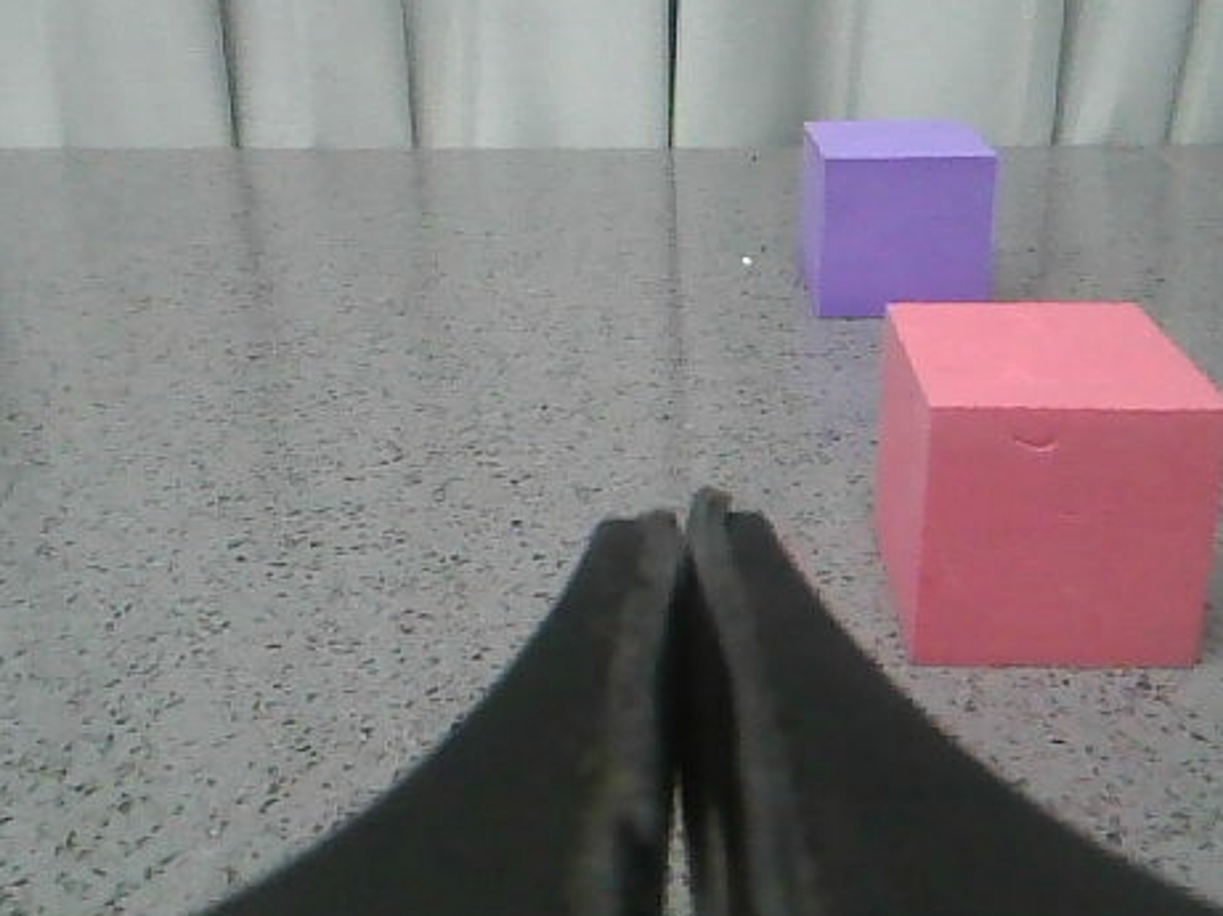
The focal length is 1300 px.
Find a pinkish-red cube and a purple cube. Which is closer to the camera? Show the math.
Pinkish-red cube: at (1057, 439), depth ≈ 25.7 cm
Purple cube: at (898, 224), depth ≈ 45.5 cm
Comparison: 25.7 < 45.5
Closer to the camera: pinkish-red cube
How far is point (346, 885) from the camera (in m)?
0.063
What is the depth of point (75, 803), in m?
0.239
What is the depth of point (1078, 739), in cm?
25.3
